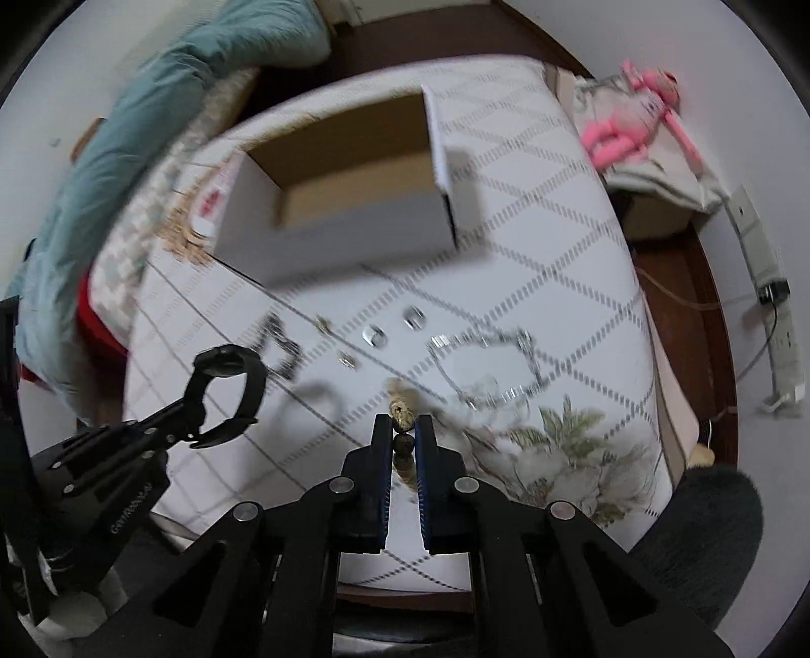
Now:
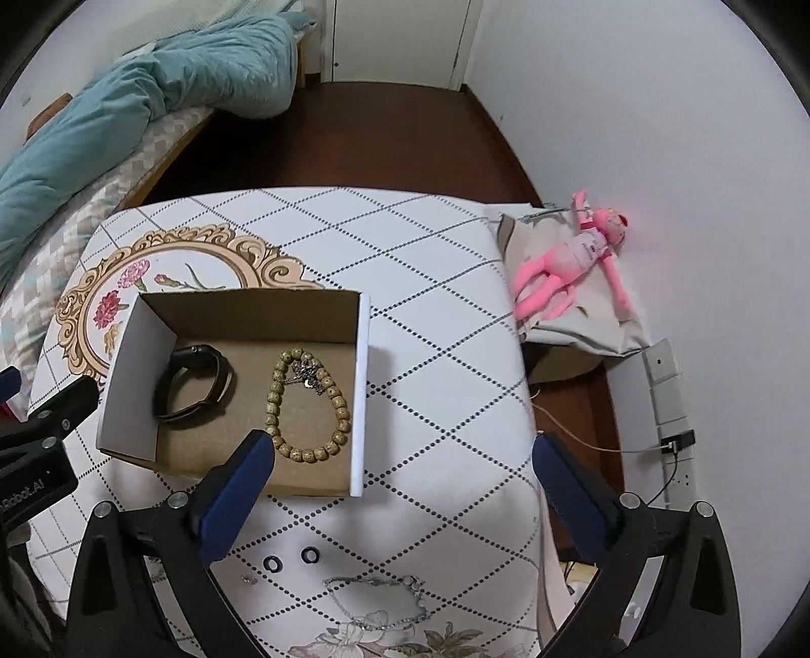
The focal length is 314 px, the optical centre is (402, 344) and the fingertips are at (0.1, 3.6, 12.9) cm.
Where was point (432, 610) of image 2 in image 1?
[546, 377]
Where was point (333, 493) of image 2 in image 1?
[430, 252]
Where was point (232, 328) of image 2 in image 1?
[322, 163]
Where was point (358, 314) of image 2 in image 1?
[426, 111]
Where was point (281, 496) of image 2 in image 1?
[379, 266]
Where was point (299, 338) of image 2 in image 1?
[379, 155]
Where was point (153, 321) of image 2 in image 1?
[256, 174]
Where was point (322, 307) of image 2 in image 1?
[393, 113]
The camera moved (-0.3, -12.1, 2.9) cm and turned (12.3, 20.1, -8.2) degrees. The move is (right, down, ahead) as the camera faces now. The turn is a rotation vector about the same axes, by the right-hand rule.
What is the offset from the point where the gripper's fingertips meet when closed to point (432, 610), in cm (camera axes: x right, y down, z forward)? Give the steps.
In image 1: (546, 377)
Lens distortion: too large to triangulate
Depth ≈ 16.4 cm
Right of the camera ≈ 2.2 cm
Down from the camera ≈ 19.2 cm
From the fingertips = (right, down, depth) - fingertips = (2.2, 19.2, 16.4) - (0.1, 3.6, 12.9) = (2.1, 15.6, 3.5) cm
If I closed now, would that point be between the fingertips? no
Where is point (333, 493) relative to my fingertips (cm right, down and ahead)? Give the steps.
In image 1: (430, 252)
Lens distortion: too large to triangulate
Depth ≈ 18.6 cm
Right of the camera ≈ -4.5 cm
Down from the camera ≈ 9.8 cm
From the fingertips = (right, down, depth) - fingertips = (-4.5, 9.8, 18.6) - (0.1, 3.6, 12.9) = (-4.6, 6.2, 5.7) cm
If I closed now, would that point be between the fingertips? no
